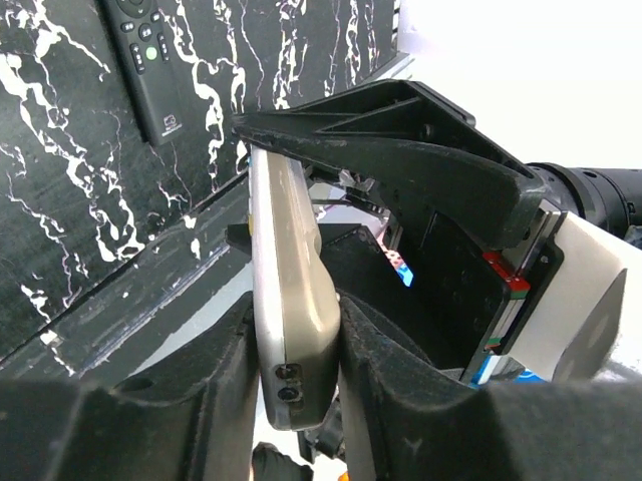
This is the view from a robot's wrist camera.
Is it the point at (422,290) or the point at (291,88) that's closer to the camera?
The point at (422,290).
Is it the point at (186,210) or the point at (627,223) that's closer to the camera?
The point at (627,223).
Is it the point at (337,208) or the point at (239,38) that's closer to the camera?
The point at (239,38).
What's the range from the camera to the point at (578,70) in cm?
Approximately 61.6 centimeters.
